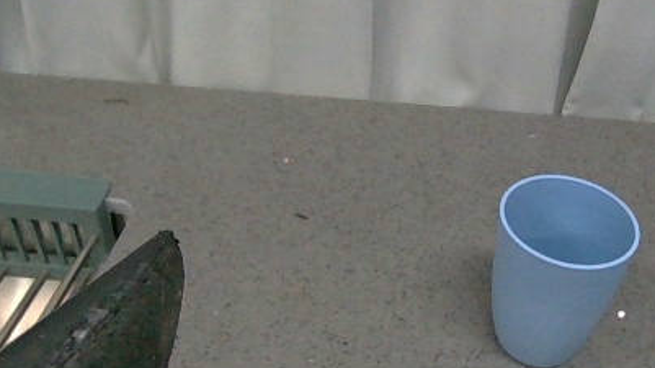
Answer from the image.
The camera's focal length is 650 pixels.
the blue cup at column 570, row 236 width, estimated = 7 centimetres
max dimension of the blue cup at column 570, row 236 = 12 centimetres
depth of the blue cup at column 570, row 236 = 42 centimetres
